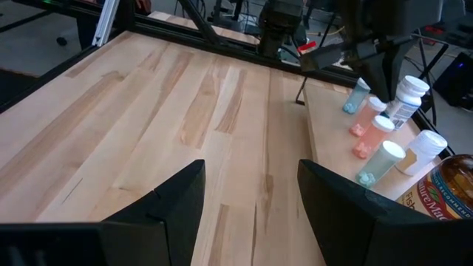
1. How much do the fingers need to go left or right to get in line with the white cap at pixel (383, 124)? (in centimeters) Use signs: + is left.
-18.4
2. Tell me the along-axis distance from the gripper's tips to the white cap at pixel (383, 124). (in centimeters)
20.2
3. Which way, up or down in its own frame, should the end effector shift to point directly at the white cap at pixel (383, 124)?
down
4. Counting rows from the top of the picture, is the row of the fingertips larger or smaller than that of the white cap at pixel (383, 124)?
larger
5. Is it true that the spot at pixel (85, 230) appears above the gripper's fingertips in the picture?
no
